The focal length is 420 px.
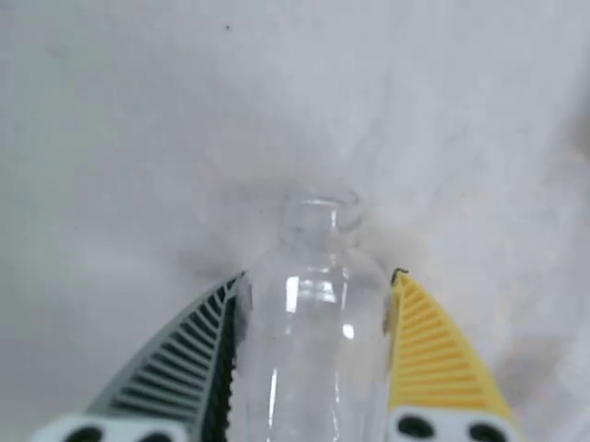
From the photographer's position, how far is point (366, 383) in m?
0.134

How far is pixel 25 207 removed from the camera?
0.121 meters

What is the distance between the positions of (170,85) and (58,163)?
0.039 metres

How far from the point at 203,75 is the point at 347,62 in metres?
0.036

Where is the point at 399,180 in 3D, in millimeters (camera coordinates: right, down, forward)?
(31, -10, 117)

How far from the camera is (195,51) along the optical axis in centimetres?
10.2

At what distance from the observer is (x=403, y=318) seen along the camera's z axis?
0.123 m

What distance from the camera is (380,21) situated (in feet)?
0.327

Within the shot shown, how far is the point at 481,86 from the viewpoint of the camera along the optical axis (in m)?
0.105

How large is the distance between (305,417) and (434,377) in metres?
0.048

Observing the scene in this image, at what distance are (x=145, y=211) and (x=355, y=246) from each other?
2.54 inches

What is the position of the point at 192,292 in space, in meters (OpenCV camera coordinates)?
(-0.031, 0.024, 0.135)

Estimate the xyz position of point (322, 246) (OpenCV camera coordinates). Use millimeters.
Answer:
(11, 9, 132)

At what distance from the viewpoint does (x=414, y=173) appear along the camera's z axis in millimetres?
116

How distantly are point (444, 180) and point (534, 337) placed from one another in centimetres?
7.1

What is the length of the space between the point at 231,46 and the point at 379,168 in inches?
1.96

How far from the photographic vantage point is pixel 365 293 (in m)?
0.133

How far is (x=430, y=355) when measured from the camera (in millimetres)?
109
